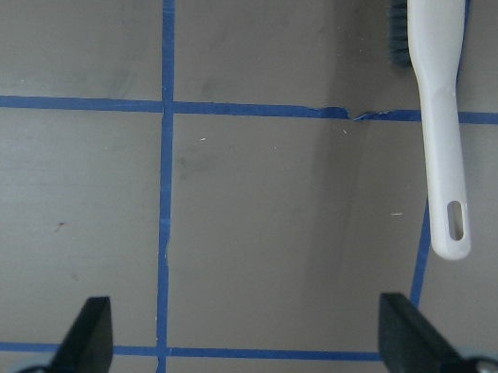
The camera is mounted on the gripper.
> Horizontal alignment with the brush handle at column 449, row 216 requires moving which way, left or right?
Right.
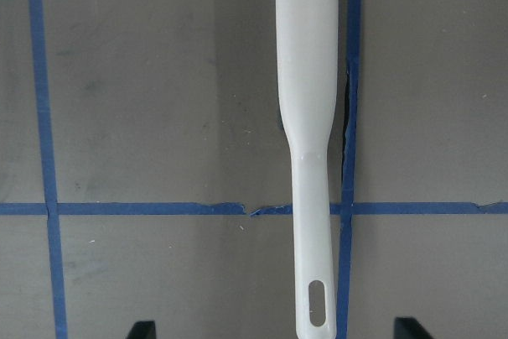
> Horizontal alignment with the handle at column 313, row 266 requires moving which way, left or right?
Right.
